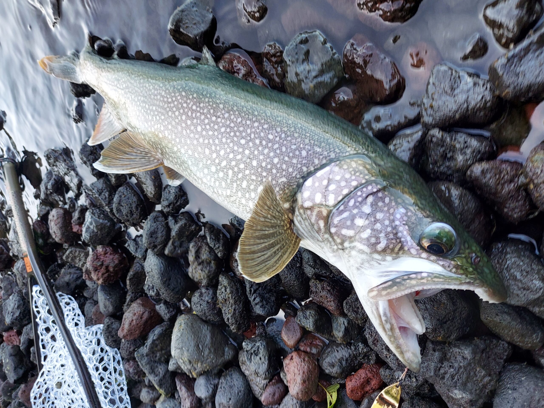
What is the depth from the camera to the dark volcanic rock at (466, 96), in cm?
28.9
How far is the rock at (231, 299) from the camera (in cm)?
47.9
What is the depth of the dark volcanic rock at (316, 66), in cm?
44.1
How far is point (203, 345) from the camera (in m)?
0.48
